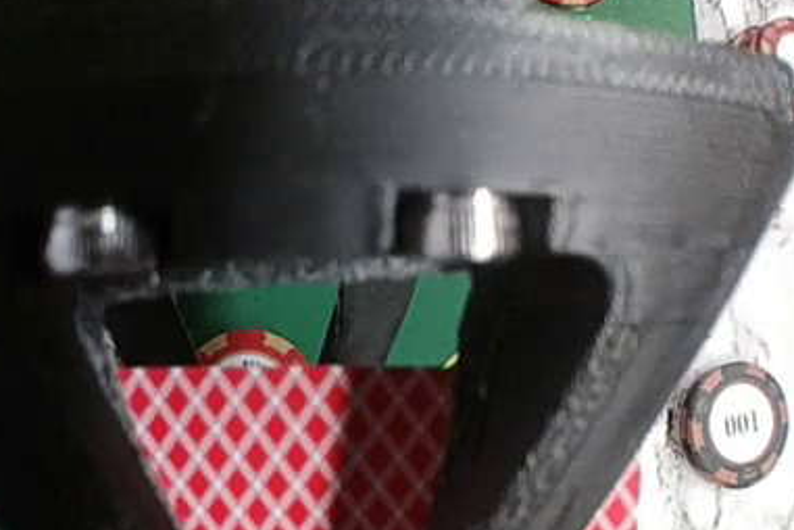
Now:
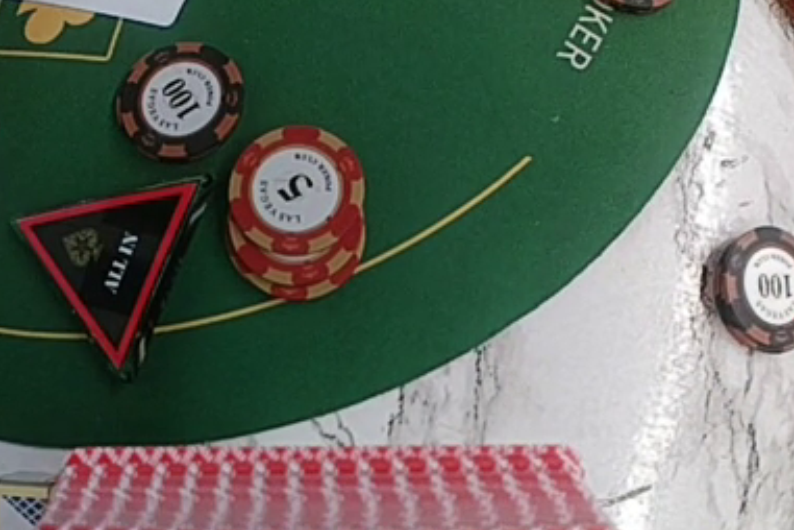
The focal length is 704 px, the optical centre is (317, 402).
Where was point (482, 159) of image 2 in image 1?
[435, 334]
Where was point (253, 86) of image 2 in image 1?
hidden
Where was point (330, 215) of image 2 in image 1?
hidden
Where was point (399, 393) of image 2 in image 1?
out of view
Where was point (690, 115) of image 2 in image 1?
hidden
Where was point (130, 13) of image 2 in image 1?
hidden
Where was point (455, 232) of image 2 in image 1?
hidden
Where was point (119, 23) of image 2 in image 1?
hidden
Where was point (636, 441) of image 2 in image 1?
out of view
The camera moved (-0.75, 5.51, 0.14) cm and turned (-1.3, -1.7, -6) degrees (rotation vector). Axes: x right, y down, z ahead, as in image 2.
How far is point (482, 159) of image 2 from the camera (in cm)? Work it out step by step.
In image 1: (435, 334)
Lens distortion: too large to triangulate
Depth by eye ≈ 20.8 cm
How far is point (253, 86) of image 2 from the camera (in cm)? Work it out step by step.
In image 1: hidden, so can't triangulate
Depth by eye ≈ 21.2 cm
